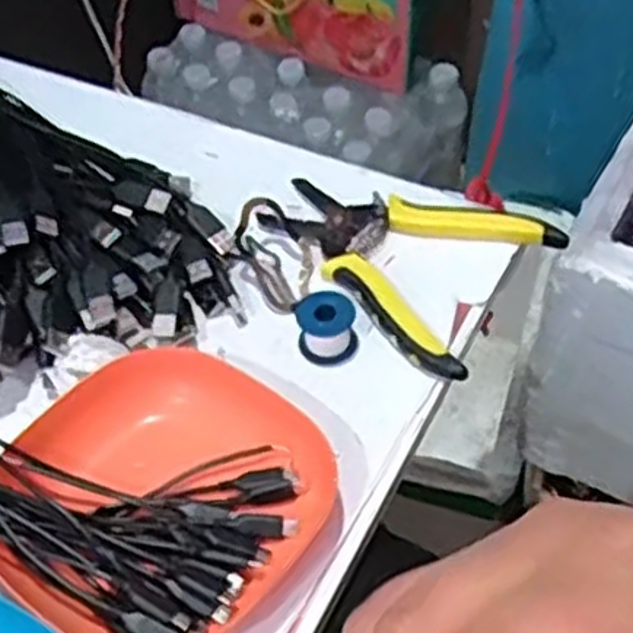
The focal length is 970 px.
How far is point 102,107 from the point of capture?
0.63 metres

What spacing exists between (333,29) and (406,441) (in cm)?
71.5

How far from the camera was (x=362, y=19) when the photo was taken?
1.04m

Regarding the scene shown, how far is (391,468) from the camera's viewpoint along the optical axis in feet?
1.49

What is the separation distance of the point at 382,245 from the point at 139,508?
21.0 cm

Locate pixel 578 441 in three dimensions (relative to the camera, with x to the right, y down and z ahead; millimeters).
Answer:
(184, 87, 675)

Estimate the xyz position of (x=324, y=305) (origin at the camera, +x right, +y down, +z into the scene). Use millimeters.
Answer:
(4, -5, 488)

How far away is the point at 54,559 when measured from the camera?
1.348ft

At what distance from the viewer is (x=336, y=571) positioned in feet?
1.38

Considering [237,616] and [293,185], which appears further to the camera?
[293,185]

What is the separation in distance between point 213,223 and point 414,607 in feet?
1.19

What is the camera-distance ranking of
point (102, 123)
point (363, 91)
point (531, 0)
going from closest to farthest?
point (102, 123) → point (531, 0) → point (363, 91)

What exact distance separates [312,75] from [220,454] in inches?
29.90

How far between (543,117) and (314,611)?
61.2cm

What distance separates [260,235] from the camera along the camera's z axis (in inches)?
21.96

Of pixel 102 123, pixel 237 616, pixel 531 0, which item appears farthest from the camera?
pixel 531 0

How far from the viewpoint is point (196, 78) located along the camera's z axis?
1.12 m

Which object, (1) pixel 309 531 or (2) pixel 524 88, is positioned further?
(2) pixel 524 88

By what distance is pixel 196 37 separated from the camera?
117.0 centimetres

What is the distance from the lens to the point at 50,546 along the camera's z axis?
0.41 meters

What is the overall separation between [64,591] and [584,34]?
2.103ft

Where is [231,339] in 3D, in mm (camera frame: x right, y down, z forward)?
(-45, 12, 509)

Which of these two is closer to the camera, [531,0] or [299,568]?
[299,568]
